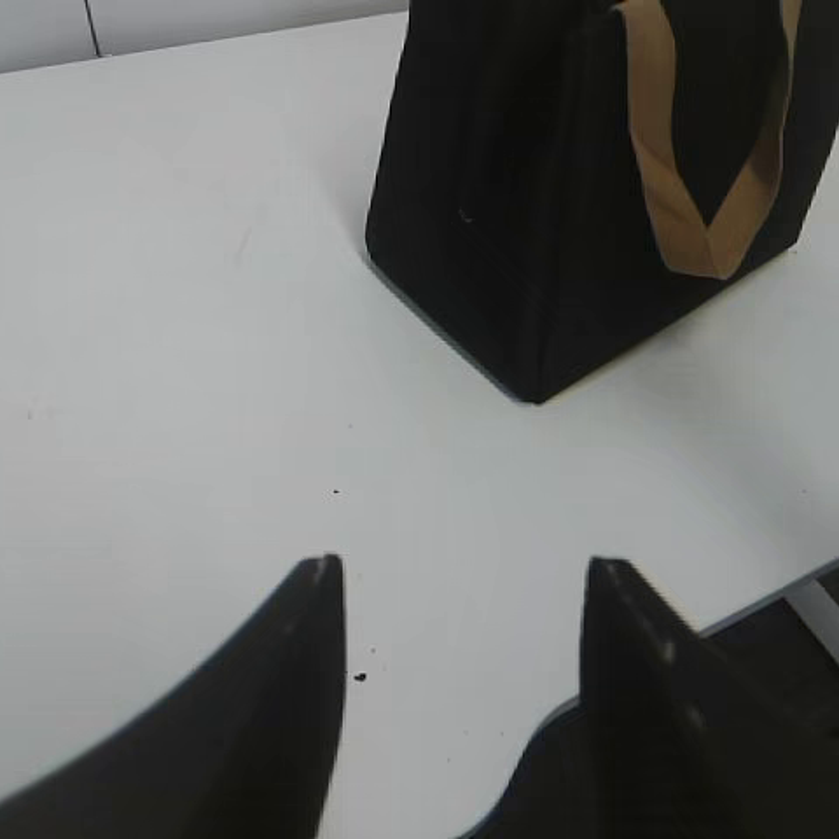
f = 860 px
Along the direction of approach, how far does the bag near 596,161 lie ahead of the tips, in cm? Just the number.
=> 29.2
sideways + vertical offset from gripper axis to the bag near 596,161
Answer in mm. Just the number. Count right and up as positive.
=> (+61, +34)
